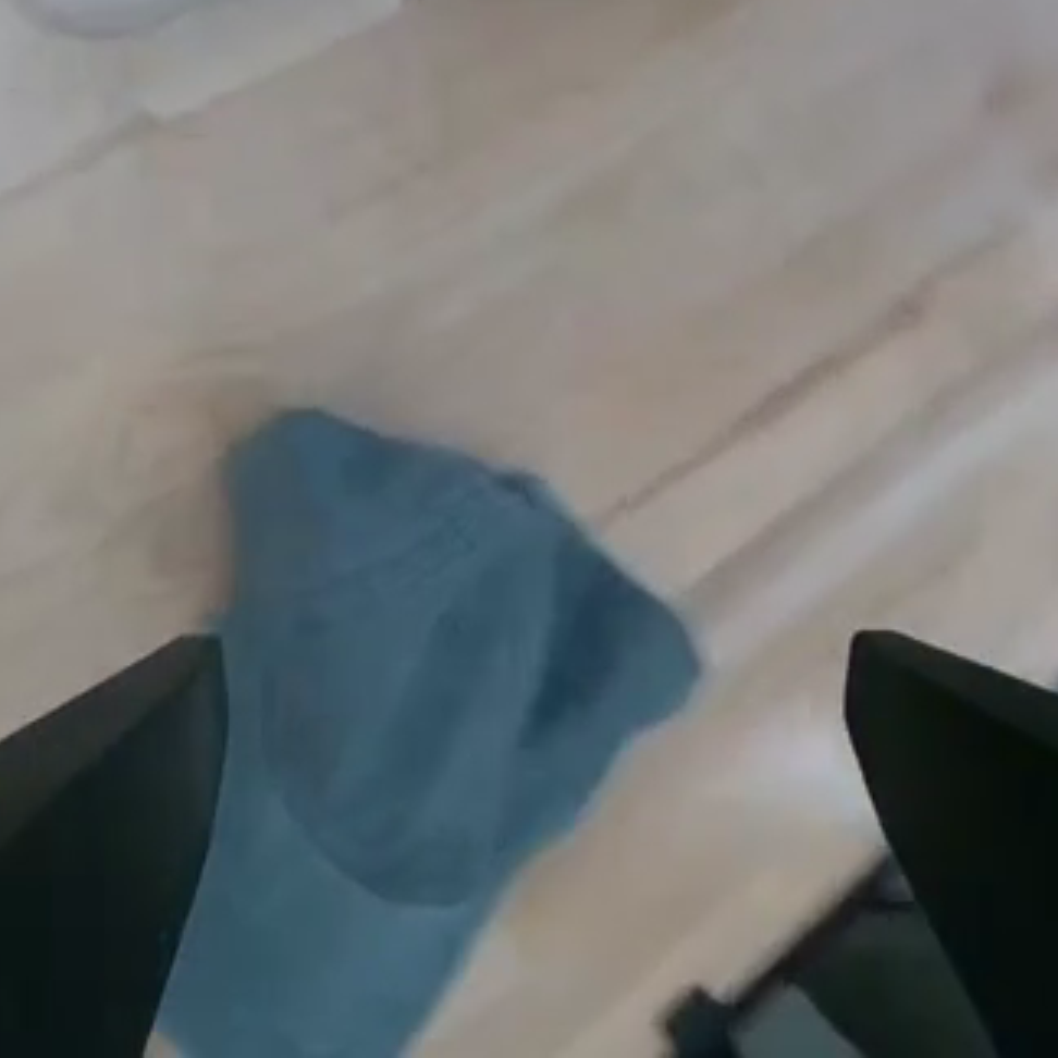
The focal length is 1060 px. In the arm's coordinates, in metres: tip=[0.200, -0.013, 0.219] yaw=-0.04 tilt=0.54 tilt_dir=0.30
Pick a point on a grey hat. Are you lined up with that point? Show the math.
Grey hat: at (458, 661)
Where the gripper would land: (75, 425)
Error right in the picture ≈ 0.090 m
Error up in the picture ≈ -0.066 m
Picture right, in the arm's axes = (cos(yaw), sin(yaw)) = (cos(-0.04), sin(-0.04)) = (0.999, -0.040)
Picture up, in the arm's axes = (-sin(yaw), cos(yaw)) = (0.040, 0.999)
Move = error right · picture right + error up · picture up = 0.090 · (0.999, -0.040) + (-0.066) · (0.040, 0.999) = (0.087, -0.070) m
New position = tip + move = (0.200, -0.013) + (0.087, -0.070) = (0.287, -0.083) m
Length of the move = √(0.087² + (-0.070)²) = 0.112 m
Lined up (within 0.02 m)? 0.112 ≥ 0.02, so no
